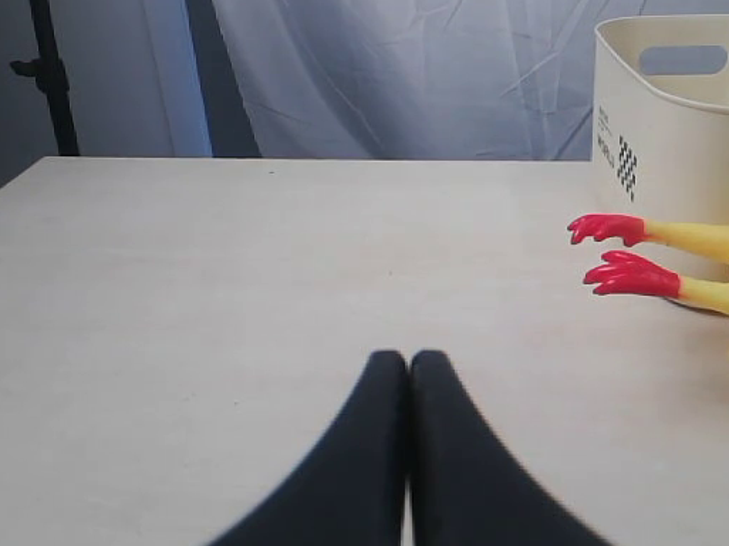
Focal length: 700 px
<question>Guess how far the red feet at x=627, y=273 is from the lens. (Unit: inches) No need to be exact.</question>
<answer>Approximately 14 in</answer>
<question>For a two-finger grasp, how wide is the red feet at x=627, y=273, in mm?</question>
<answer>Approximately 21 mm</answer>
